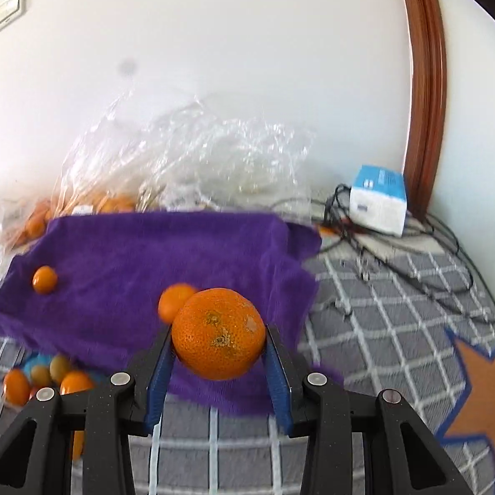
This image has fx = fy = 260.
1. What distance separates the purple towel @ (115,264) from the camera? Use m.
roughly 0.304 meters
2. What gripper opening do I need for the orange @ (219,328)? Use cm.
roughly 3.8 centimeters
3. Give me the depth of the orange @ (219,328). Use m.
roughly 0.098 meters
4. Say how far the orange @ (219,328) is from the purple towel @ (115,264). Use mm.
roughly 245 millimeters
